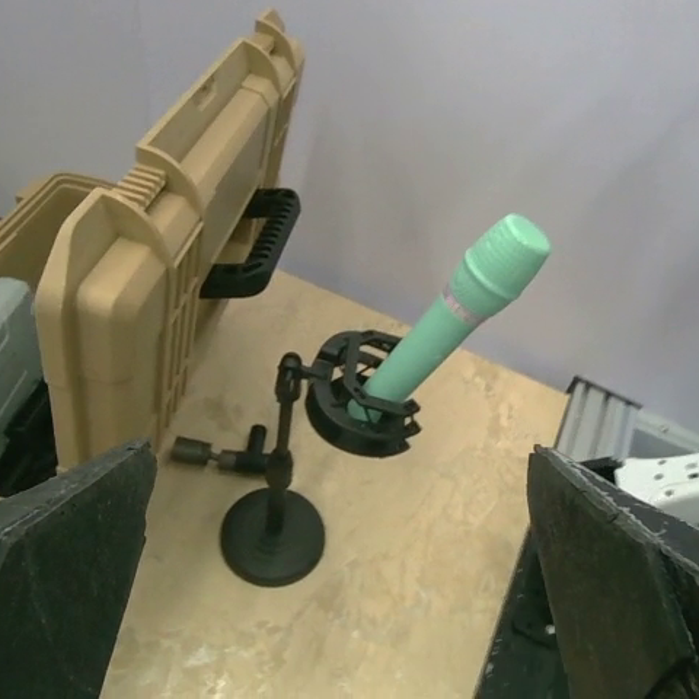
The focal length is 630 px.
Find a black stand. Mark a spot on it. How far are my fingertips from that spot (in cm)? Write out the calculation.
Where the fingertips would meet: at (341, 458), depth: about 14.8 cm
Black stand: at (367, 437), depth: about 44.9 cm
Forward = object depth - fingertip depth = 44.9 - 14.8 = 30.1 cm
Right of the fingertips: about 0.3 cm
Down from the fingertips: about 3.5 cm
Straight-line distance = sqrt(forward^2 + right^2 + down^2) = sqrt(30.1^2 + 0.3^2 + 3.5^2) = 30.3 cm
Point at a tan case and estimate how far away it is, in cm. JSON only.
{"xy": [114, 248], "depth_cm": 34.0}
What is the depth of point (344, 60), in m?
0.781
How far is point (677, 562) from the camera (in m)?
0.080
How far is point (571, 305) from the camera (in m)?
0.849
